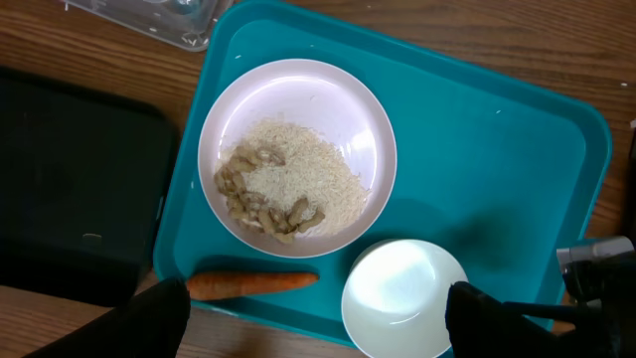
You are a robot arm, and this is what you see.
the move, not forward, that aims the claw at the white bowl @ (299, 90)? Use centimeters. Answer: 1.8 centimetres to the left, 1.2 centimetres up
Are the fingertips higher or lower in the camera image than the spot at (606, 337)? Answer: higher
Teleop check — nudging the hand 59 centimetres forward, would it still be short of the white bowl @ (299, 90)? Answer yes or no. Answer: no
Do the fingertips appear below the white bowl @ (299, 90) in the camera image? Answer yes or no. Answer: yes
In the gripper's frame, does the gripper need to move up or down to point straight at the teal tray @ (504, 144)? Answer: down
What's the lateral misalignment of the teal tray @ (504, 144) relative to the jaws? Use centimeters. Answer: 19.1 centimetres to the right
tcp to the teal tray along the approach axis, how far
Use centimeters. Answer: 24.3 centimetres
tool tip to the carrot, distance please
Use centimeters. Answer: 23.3 centimetres
